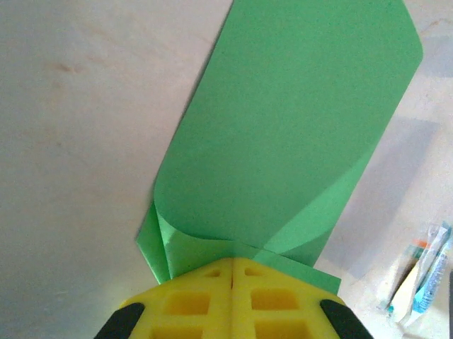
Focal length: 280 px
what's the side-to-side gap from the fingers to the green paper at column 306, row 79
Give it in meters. 0.022 m to the right, more or less.
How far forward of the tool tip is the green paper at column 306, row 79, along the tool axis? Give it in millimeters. 17 mm more.
